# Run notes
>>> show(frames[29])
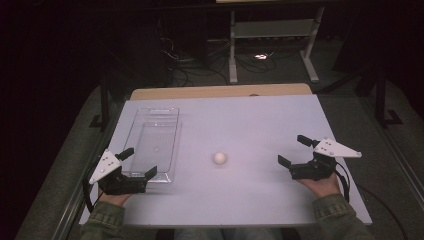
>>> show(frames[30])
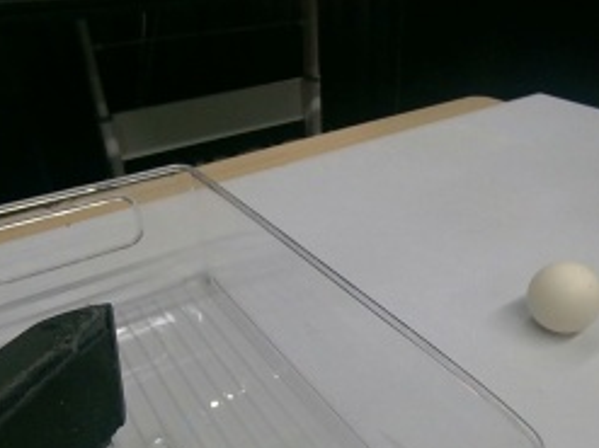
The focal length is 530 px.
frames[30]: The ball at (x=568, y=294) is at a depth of 278 millimetres.
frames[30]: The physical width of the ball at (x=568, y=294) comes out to 37 millimetres.
